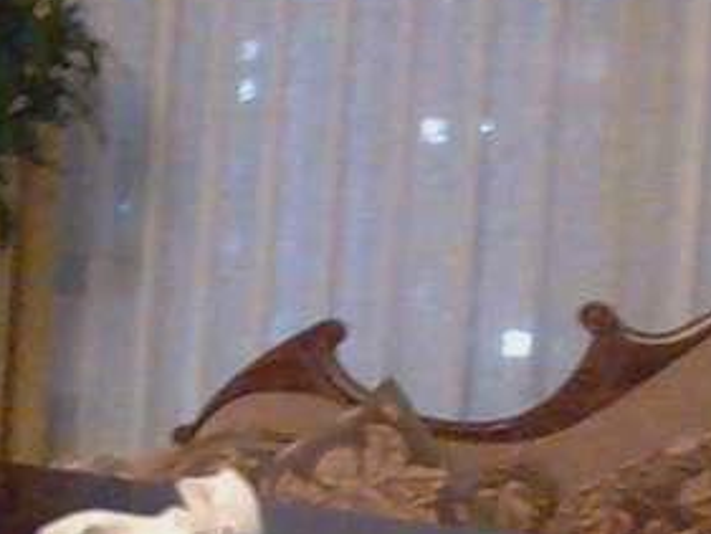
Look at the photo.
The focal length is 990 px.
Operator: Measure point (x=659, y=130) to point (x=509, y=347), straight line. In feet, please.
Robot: 2.2 ft.
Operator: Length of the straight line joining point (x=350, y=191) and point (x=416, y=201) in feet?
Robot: 0.6 ft.
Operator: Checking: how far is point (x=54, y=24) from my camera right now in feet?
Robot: 7.7 ft.
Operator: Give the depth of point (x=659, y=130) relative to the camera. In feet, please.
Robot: 8.2 ft.
